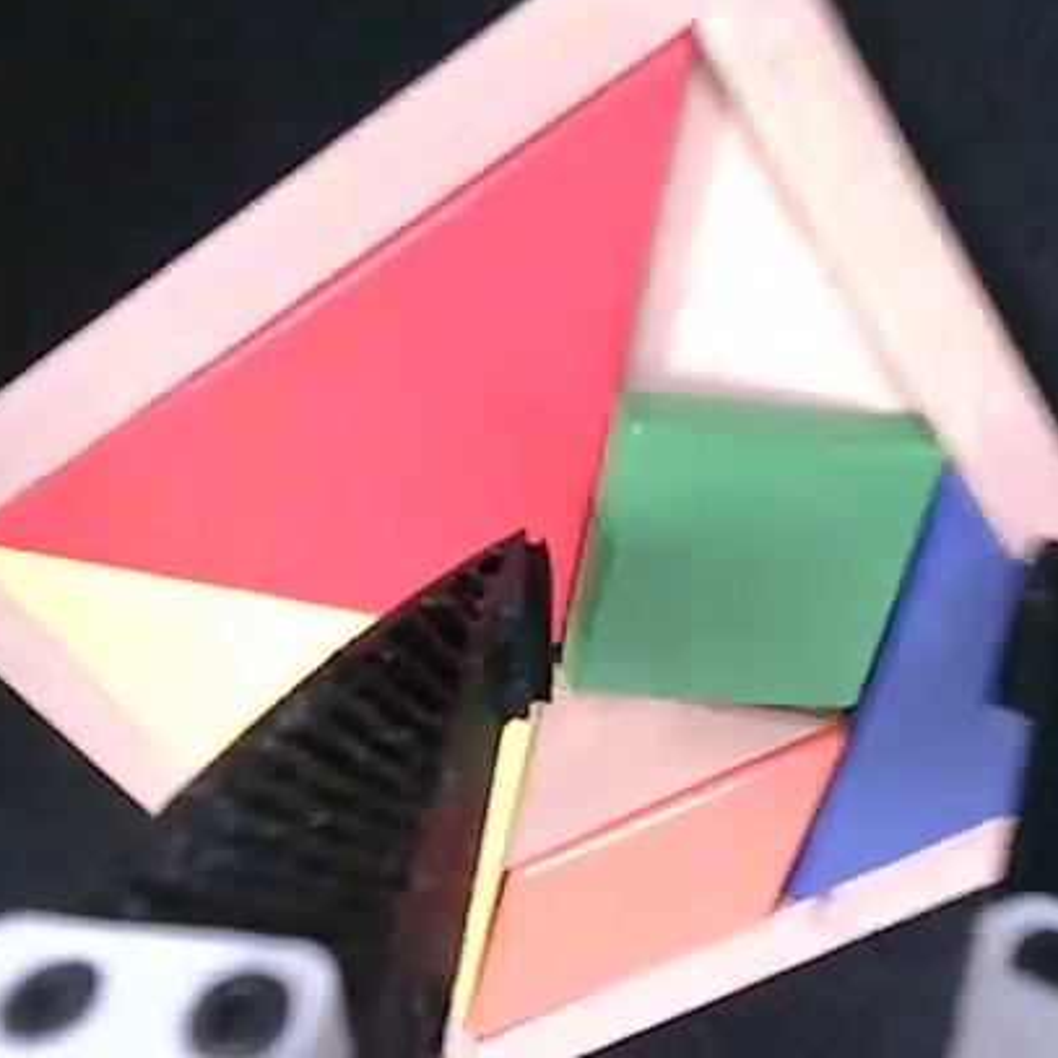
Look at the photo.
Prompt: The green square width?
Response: 1.5 inches

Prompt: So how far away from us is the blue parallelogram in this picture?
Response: 5.9 inches

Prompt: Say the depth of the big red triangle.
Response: 5.2 inches

